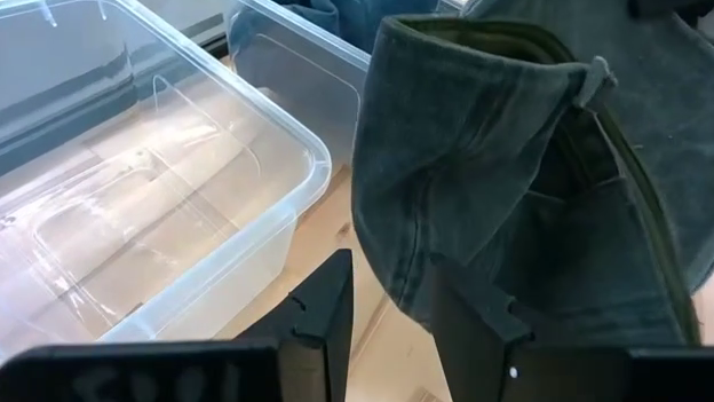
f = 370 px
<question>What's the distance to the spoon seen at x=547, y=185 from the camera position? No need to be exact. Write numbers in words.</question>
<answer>Spoon not found.</answer>
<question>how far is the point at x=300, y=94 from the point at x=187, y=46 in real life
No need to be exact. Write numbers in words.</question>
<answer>Twelve centimetres.</answer>
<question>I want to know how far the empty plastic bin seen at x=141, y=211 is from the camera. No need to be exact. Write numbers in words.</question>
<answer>Thirty-four centimetres.</answer>
